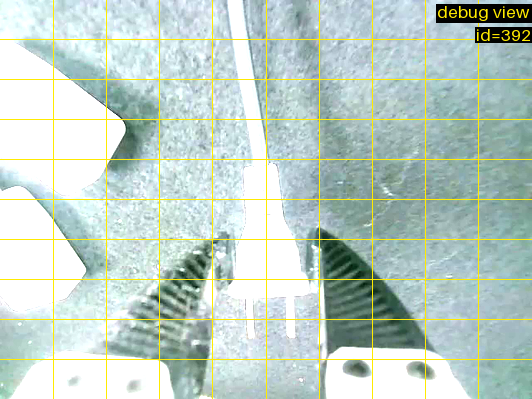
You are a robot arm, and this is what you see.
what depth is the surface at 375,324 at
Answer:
0.088 metres.
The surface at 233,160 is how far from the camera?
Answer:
0.149 metres.
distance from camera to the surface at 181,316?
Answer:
0.092 metres.
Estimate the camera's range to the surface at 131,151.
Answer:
0.150 metres.
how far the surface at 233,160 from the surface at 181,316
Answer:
0.072 metres.
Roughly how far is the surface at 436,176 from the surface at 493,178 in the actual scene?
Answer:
0.022 metres.
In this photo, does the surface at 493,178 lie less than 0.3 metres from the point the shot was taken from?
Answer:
Yes.
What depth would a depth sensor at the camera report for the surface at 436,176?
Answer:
0.149 metres.
